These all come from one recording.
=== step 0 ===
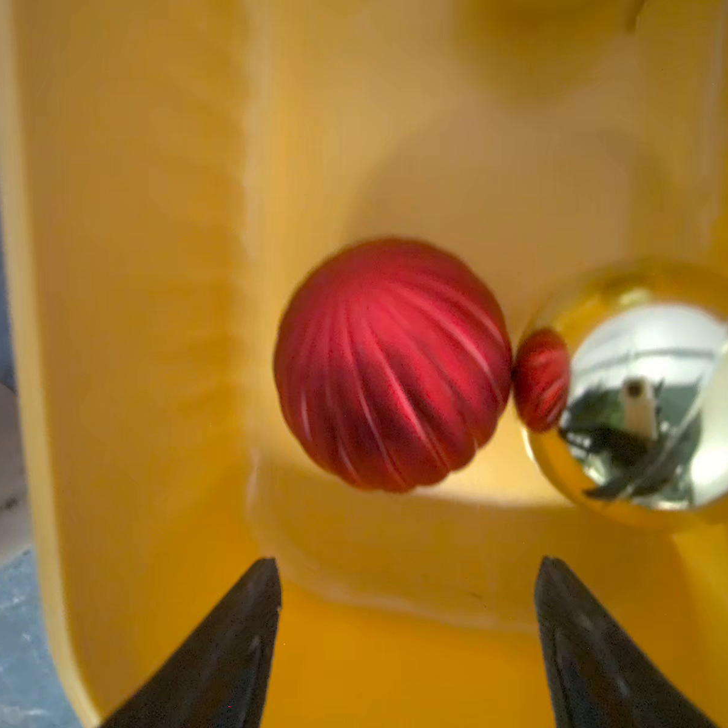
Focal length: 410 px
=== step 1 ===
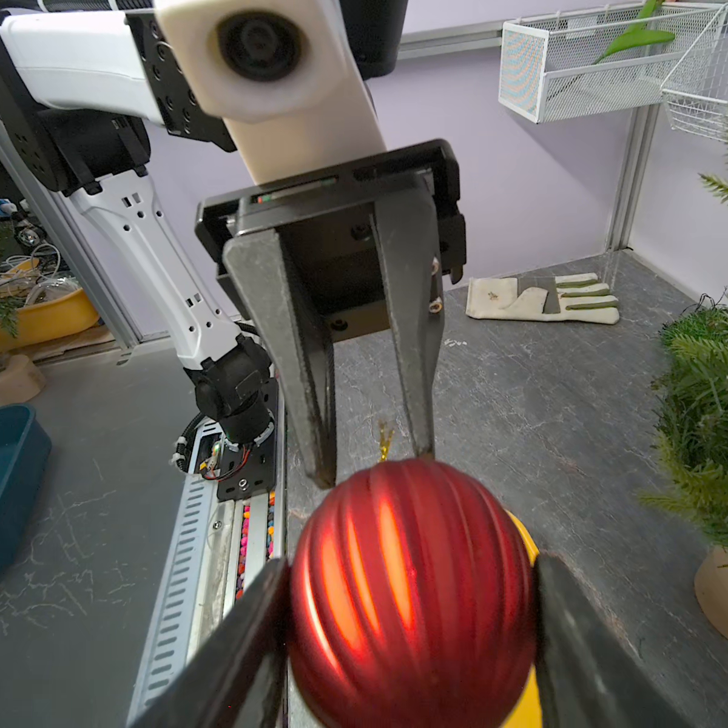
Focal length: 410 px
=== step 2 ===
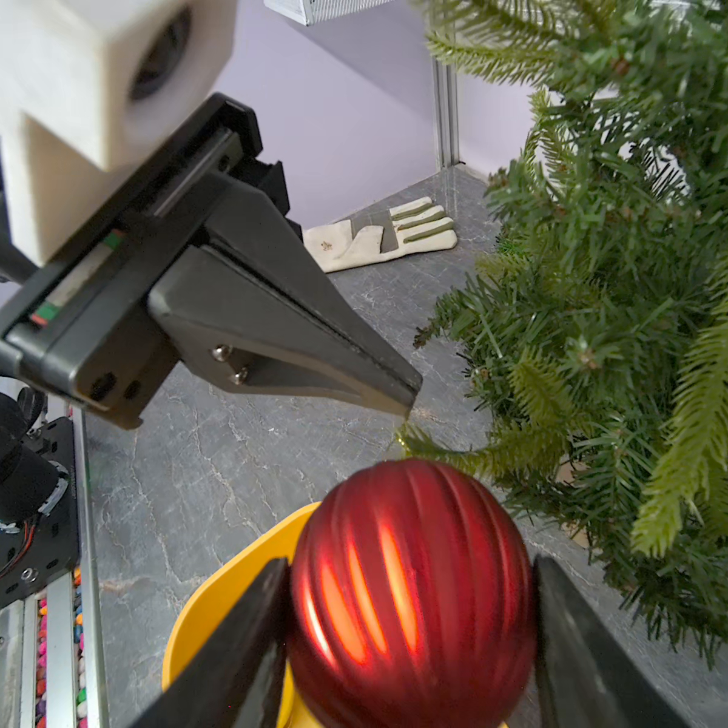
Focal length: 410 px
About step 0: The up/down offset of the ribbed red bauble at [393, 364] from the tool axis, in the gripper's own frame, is 49 mm up.
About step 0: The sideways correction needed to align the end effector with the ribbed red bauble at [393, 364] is 3 mm left.
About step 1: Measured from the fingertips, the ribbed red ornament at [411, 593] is 27 mm away.
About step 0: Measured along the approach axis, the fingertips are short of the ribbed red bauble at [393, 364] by 12 mm.
